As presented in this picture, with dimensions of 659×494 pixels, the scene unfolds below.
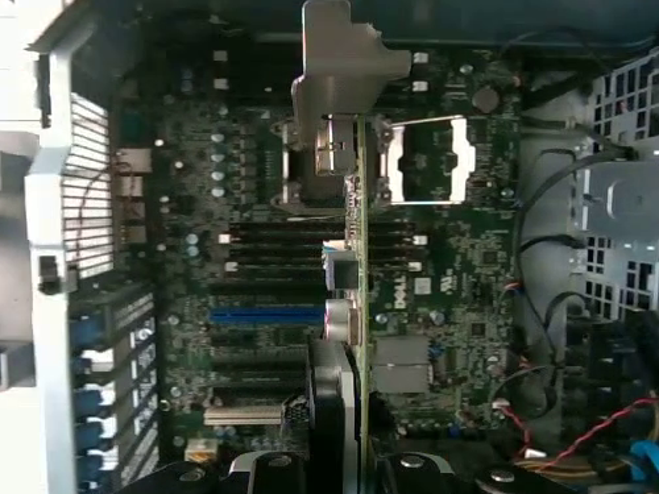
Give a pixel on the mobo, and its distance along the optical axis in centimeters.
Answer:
[223,208], 40.3 centimeters

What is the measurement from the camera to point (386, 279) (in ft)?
1.361

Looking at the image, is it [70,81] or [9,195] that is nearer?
[70,81]

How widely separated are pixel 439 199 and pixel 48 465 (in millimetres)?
317

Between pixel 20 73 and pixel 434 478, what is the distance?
44.6 cm

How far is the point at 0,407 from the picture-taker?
16.48 inches

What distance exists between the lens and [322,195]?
0.405 metres

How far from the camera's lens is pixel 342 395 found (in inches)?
5.15

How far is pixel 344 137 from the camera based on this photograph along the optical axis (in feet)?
0.464

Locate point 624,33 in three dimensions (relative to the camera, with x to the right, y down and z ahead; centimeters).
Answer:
(21.2, -15.4, 38.4)

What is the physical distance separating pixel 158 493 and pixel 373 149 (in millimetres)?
343

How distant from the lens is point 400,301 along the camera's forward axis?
0.417 m

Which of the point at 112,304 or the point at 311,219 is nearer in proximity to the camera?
the point at 112,304

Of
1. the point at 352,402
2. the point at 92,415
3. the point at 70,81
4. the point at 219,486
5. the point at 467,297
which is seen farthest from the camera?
the point at 467,297

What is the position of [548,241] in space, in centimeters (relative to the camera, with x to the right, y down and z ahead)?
(18.0, -0.4, 43.1)

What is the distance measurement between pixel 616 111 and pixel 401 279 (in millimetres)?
204

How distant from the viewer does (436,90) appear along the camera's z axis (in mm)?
407

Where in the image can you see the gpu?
(356, 275)

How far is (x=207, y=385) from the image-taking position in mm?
412
